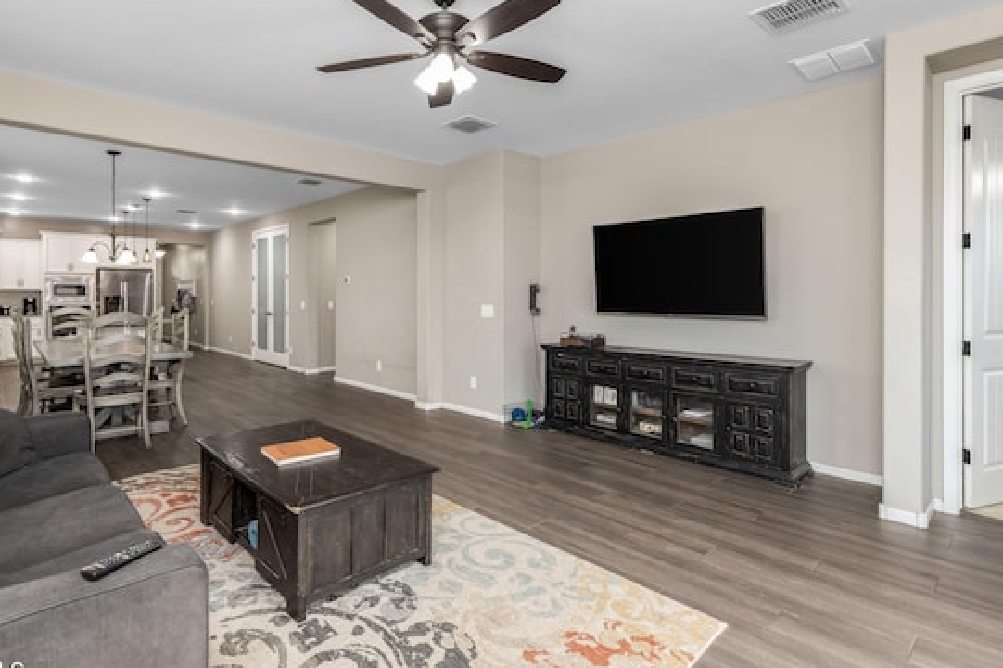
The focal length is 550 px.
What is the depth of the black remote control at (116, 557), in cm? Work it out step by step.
Edges: (82, 578), (162, 540)
True size across the view ≈ 22.0 cm
Size in pixels = √((162 - 82)² + (578 - 540)²) = 89 px
Depth = focal length × true size / size in pixels = 550 × 22.0 / 89 = 136.0 cm
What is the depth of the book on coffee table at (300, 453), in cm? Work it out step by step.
Edges: (264, 457), (338, 445)
True size across the view ≈ 37.1 cm
Size in pixels = √((338 - 264)² + (457 - 445)²) = 75 px
Depth = focal length × true size / size in pixels = 550 × 37.1 / 75 = 272.1 cm
